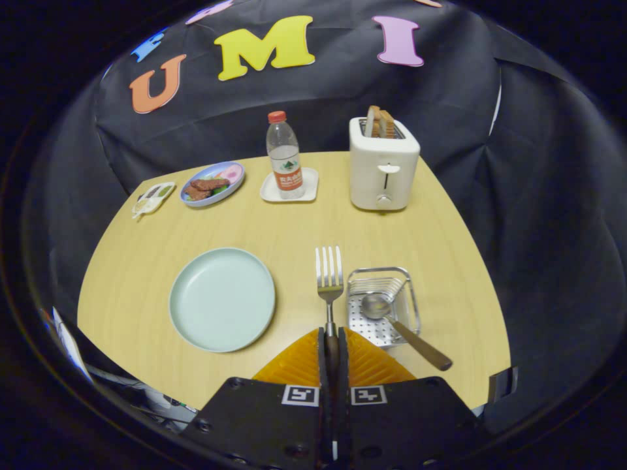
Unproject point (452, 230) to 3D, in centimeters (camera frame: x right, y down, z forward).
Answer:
(28.7, -1.4, 36.7)

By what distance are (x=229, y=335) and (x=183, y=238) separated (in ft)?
0.964

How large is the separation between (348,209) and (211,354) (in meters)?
0.415

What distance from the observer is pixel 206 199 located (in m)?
0.476

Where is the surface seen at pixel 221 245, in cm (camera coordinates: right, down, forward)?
(-19.5, 2.3, 41.6)

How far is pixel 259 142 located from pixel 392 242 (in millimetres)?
648

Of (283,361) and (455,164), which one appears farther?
(455,164)

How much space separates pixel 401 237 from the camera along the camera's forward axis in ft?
1.233

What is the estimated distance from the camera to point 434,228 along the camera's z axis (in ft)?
1.238

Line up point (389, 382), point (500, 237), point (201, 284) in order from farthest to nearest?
point (500, 237)
point (201, 284)
point (389, 382)

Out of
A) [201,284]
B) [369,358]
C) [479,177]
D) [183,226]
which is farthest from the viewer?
[479,177]

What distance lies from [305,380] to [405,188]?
1.256 feet

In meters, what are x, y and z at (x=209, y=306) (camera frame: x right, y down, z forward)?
(-0.184, 0.140, 0.316)

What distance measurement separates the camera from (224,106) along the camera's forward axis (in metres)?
0.574

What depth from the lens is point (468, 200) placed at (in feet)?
2.450

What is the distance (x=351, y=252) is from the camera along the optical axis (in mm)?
369

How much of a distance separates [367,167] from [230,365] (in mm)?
439

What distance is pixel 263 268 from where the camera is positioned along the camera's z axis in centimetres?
33.8

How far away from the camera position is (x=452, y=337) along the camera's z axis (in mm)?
233

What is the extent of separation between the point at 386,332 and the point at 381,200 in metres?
0.268

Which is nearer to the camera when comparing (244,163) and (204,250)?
(204,250)

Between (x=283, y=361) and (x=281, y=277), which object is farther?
(x=281, y=277)

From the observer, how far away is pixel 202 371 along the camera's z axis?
23.0 cm
